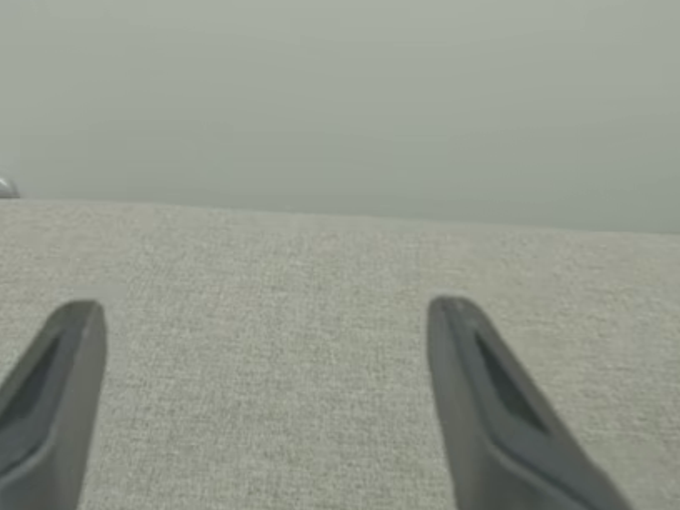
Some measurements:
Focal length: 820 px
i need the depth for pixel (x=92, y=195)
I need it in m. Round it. It's roughly 0.68 metres from the lens.
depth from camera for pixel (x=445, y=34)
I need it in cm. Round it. Maybe 59 centimetres.
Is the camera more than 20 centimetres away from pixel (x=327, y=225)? yes
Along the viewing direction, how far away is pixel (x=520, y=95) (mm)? Around 613 millimetres.
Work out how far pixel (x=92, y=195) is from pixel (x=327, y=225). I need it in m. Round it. The distance is about 0.35 metres.
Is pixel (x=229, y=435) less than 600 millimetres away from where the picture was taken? yes
